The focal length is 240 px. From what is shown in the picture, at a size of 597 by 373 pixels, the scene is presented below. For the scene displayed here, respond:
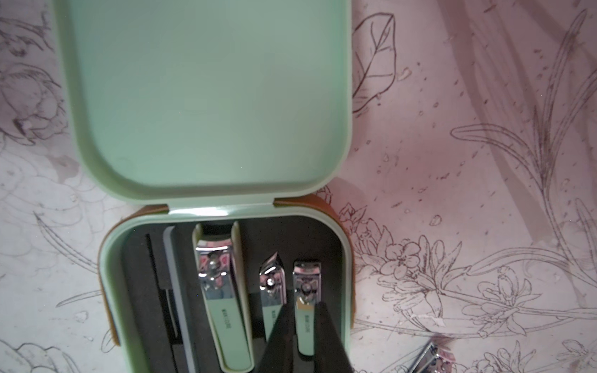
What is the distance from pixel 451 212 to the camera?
0.123m

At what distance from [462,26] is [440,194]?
7.1 cm

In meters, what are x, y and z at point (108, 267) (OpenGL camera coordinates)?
(-0.080, -0.032, -0.103)

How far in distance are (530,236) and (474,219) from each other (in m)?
0.036

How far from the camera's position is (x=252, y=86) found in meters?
0.103

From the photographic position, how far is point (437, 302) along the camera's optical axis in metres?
0.138

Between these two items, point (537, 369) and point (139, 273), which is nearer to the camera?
point (139, 273)

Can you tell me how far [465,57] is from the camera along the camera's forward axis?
103 mm

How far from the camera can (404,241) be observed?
0.127m

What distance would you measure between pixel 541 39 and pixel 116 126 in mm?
190

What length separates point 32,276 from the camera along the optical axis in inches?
4.84

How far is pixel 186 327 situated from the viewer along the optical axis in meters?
0.117

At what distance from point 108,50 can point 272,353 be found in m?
0.122

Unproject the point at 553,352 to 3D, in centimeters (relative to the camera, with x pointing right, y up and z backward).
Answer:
(16.6, -10.1, -15.3)

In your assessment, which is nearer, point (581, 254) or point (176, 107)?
point (176, 107)

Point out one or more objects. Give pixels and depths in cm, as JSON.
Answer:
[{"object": "large clipper", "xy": [223, 306], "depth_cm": 11.0}, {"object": "open case", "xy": [110, 298], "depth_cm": 10.6}, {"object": "small clipper", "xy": [307, 280], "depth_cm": 11.2}, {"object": "slanted clipper", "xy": [273, 286], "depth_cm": 11.4}]

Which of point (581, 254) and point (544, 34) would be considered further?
point (581, 254)

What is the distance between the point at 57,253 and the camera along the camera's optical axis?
0.120 metres
